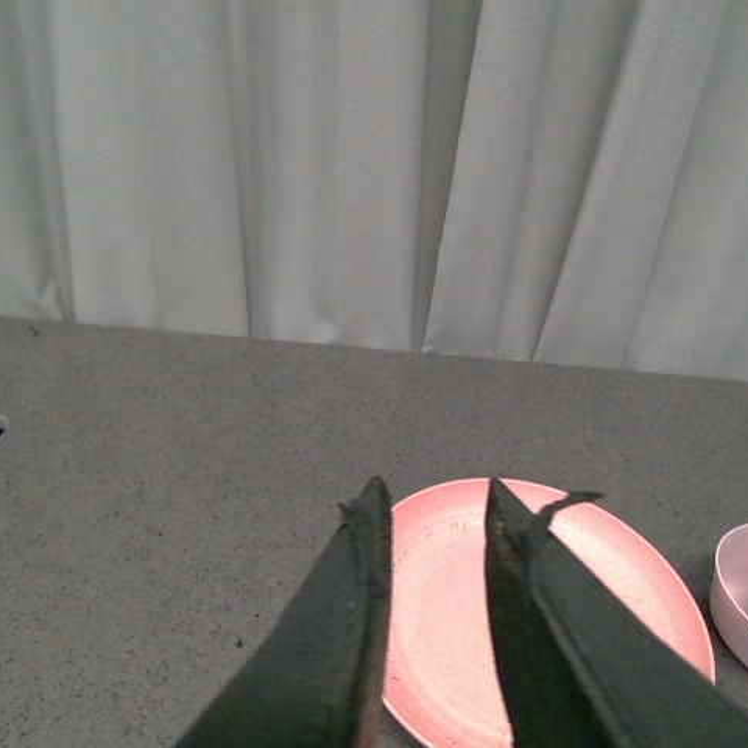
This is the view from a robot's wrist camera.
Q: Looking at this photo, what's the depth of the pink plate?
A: About 36.7 cm.
